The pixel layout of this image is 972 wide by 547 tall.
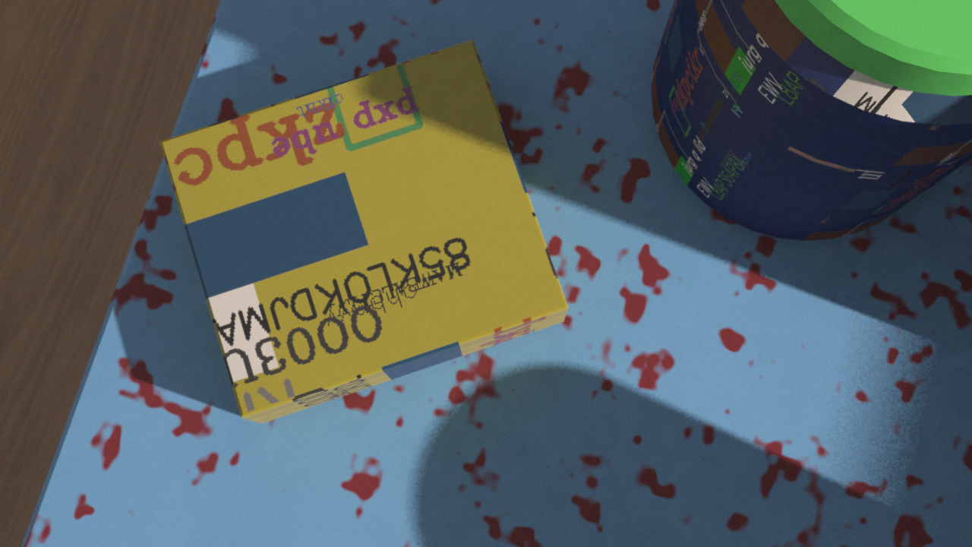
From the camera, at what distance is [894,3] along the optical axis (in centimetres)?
21.0

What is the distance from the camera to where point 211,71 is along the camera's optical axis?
348 mm

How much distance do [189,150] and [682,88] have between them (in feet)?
0.43

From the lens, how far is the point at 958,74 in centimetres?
21.0

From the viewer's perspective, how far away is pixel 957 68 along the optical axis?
0.21m

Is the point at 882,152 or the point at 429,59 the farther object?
the point at 429,59

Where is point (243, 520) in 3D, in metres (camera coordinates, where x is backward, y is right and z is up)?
(-0.324, -0.066, -0.068)

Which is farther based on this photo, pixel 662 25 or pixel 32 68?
pixel 32 68

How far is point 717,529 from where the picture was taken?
1.055ft

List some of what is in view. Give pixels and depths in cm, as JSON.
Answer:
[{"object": "box", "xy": [362, 232], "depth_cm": 31.1}]

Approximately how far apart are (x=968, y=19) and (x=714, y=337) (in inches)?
5.48

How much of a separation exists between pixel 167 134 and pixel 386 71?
71.7cm

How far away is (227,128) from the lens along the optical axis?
0.32m

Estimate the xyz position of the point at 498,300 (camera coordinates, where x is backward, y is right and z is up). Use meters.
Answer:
(-0.307, 0.003, -0.007)

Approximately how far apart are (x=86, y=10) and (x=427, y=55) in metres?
0.78

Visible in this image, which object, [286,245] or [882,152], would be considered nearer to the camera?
[882,152]

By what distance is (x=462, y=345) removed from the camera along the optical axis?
30.9cm

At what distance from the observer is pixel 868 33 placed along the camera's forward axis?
0.21 m
